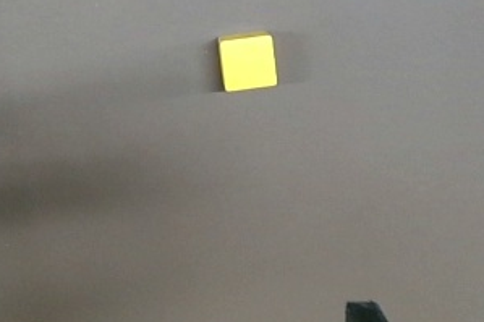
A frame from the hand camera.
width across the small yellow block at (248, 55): 5.0 centimeters
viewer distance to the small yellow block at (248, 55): 61.2 centimeters
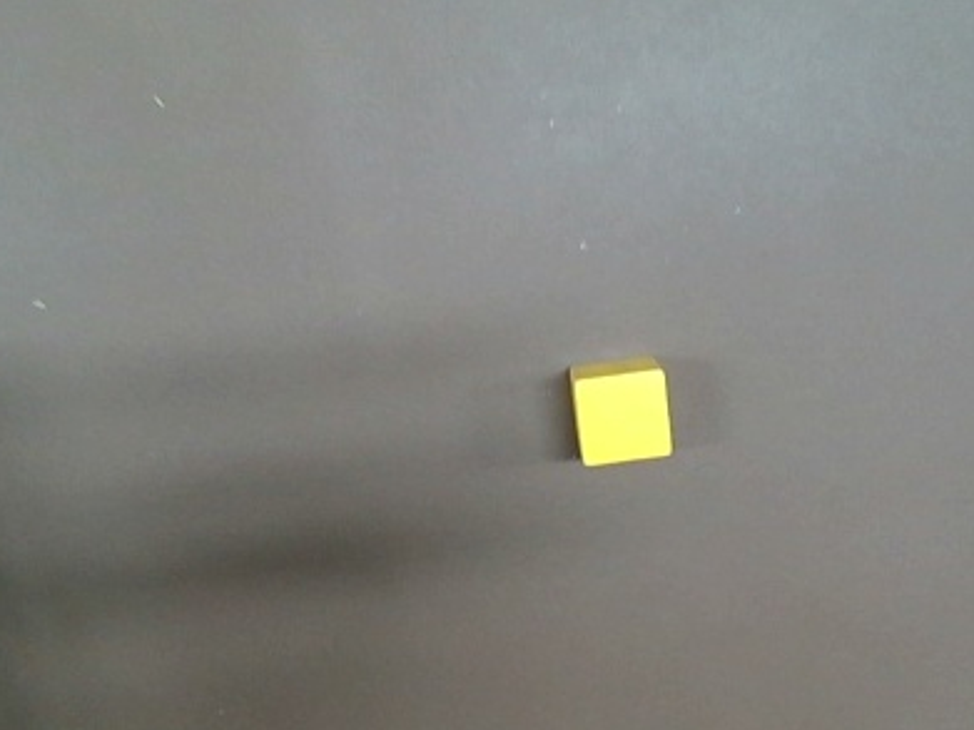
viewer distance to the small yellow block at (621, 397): 54.0 centimeters
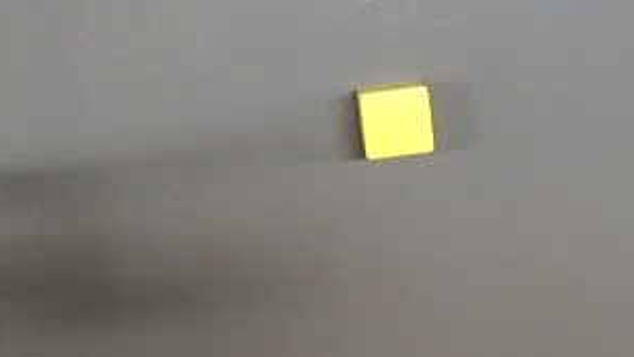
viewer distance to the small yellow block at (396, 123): 61.3 centimeters
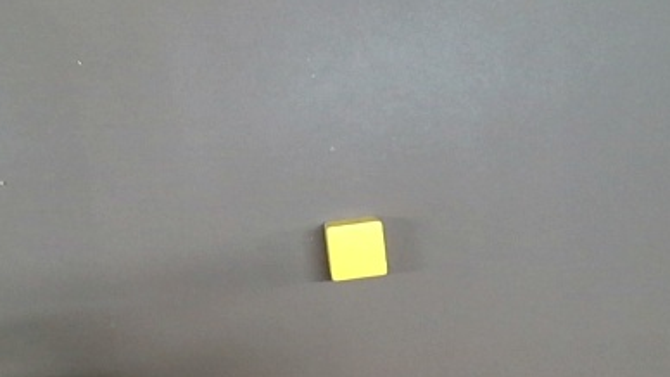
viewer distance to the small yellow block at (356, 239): 61.1 centimeters
